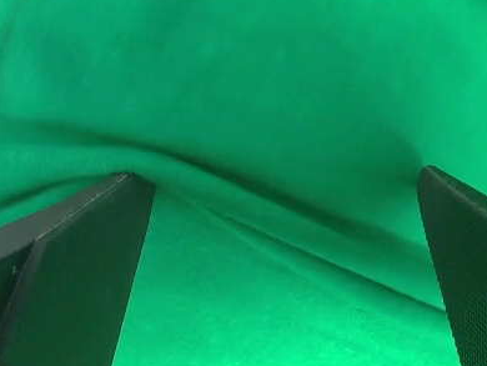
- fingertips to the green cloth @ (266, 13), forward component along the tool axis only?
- 2.5 centimetres
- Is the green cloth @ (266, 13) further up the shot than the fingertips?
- yes
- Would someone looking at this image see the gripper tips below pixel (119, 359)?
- no
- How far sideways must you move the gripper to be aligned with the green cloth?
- 0.4 centimetres to the left
